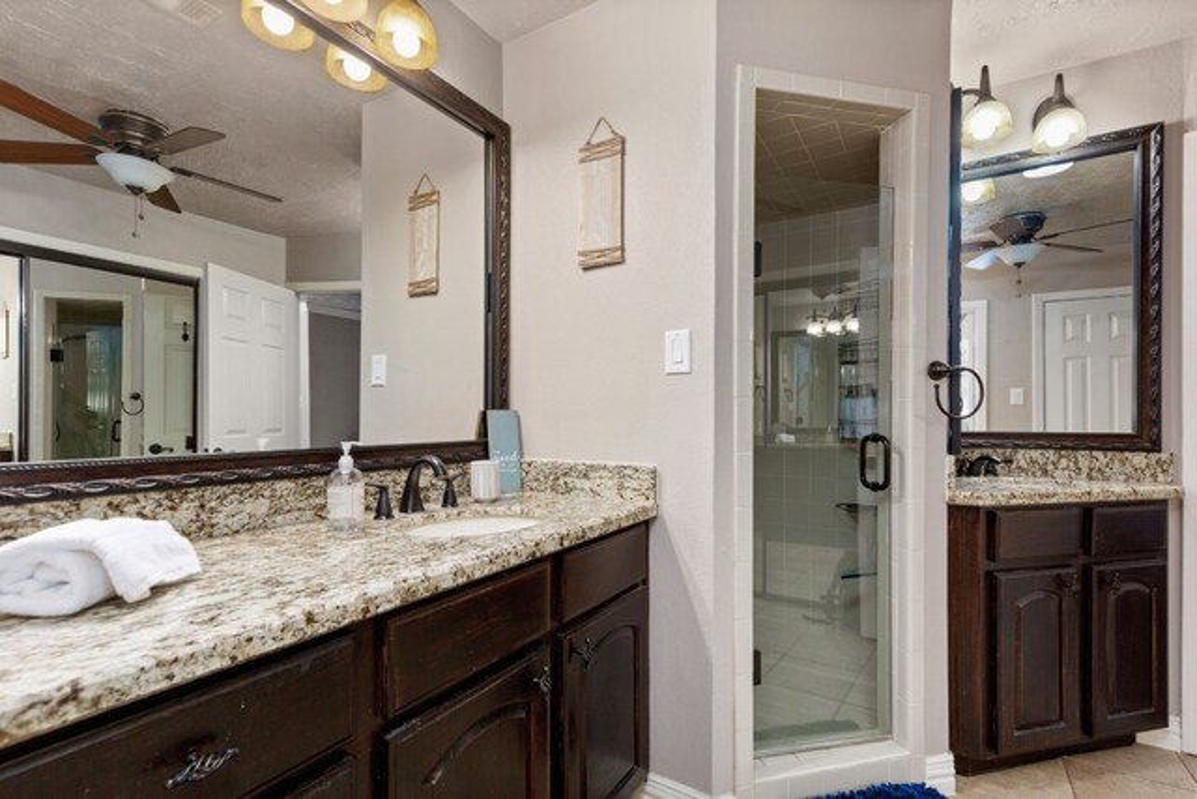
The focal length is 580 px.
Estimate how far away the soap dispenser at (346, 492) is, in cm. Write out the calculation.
Edges: (346, 440), (346, 533)
True size ~ 20.1 cm
Apparent size = 533 - 440 = 93 px
Depth = focal length * true size / apparent size = 580 * 20.1 / 93 = 125.4 cm
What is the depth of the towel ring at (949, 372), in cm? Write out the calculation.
Edges: (960, 364), (960, 421)
True size ~ 17.3 cm
Apparent size = 421 - 364 = 57 px
Depth = focal length * true size / apparent size = 580 * 17.3 / 57 = 176.0 cm
